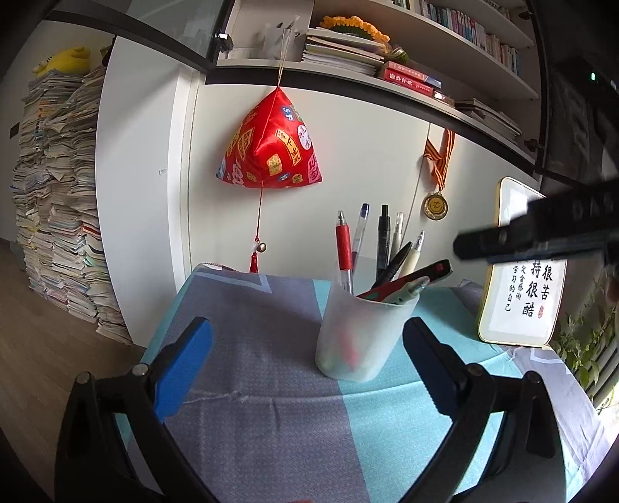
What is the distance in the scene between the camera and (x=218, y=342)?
20.5cm

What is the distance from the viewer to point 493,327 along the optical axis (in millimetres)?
245

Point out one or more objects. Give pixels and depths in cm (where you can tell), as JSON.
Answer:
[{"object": "red-gripped pen", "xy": [343, 248], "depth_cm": 19.2}, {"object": "medal", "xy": [436, 206], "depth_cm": 51.1}, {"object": "pens", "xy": [382, 248], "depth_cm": 19.6}, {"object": "red utility knife", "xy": [405, 281]}, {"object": "framed calligraphy plaque", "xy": [523, 279]}, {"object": "frosted pen cup", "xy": [359, 336], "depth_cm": 16.1}]

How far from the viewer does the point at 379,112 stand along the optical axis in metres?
0.427

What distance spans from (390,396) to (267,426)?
11.0 cm

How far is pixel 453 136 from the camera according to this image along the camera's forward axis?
1.479ft

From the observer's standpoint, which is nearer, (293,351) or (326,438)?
(326,438)

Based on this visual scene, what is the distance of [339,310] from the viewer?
0.166 metres

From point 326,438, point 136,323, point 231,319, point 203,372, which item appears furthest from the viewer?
point 136,323

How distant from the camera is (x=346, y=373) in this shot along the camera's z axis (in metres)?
0.183

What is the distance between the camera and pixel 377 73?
1.408ft

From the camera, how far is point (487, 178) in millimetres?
499

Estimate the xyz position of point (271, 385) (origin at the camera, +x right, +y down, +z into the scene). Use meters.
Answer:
(-0.033, 0.111, 0.174)

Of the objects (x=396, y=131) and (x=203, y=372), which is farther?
(x=396, y=131)

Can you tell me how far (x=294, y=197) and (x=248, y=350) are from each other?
1.183 feet

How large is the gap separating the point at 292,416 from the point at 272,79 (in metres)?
0.550

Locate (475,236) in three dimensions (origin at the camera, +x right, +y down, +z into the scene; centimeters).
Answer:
(9.4, -0.9, 11.2)

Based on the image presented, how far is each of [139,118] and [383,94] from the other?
526 mm
